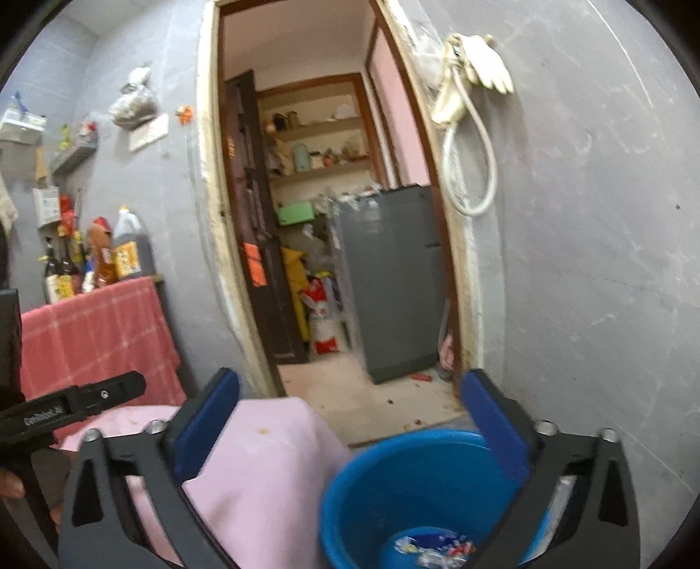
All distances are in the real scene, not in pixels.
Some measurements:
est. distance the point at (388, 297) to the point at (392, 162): 113.0 cm.
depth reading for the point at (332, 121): 178.5 cm.
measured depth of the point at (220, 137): 71.1 cm.
